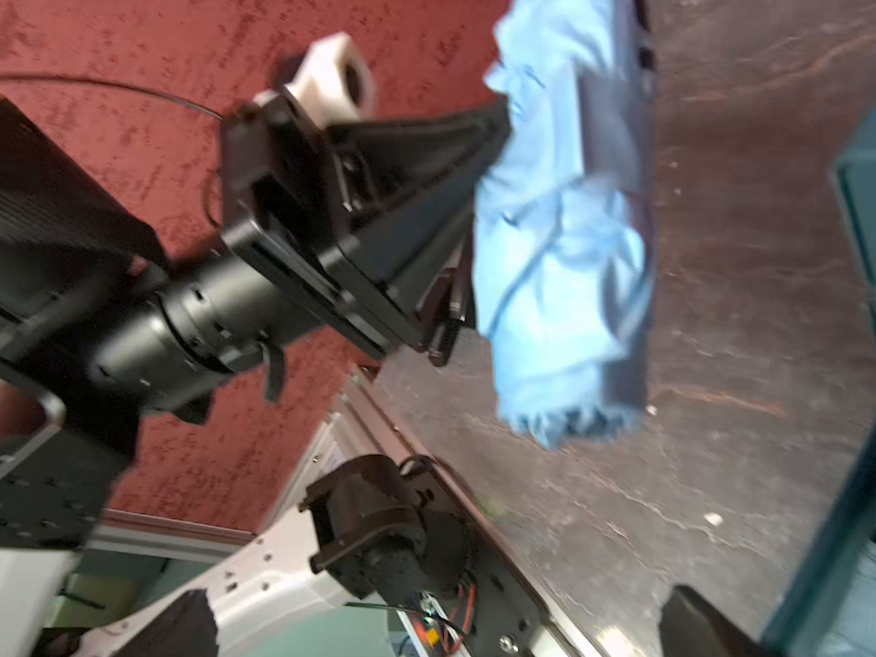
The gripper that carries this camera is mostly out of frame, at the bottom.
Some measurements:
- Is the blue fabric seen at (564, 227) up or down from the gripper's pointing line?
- up
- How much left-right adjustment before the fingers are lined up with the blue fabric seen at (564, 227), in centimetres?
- right 4.0 centimetres
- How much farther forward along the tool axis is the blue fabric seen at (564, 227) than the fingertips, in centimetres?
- 8.0 centimetres
